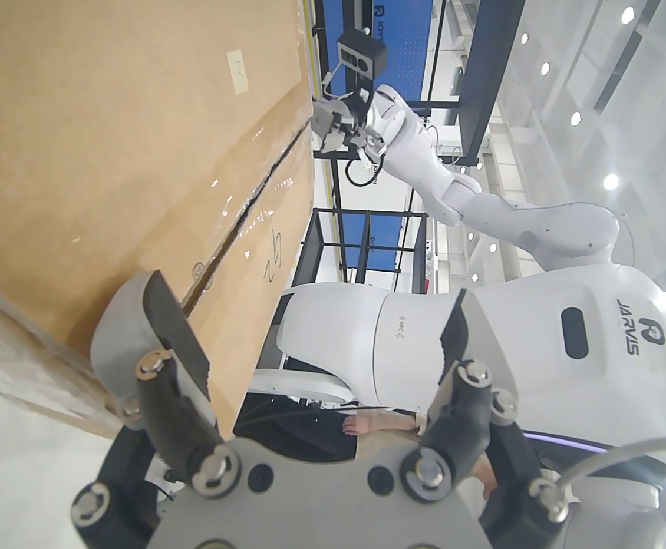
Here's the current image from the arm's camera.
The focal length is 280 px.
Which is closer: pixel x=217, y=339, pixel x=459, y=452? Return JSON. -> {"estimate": "pixel x=459, y=452"}
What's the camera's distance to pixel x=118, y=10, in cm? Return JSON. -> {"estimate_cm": 8.0}
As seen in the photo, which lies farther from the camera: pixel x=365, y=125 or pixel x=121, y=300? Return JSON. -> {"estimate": "pixel x=365, y=125"}
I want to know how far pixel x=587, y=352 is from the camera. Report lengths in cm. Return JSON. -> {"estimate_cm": 32.8}
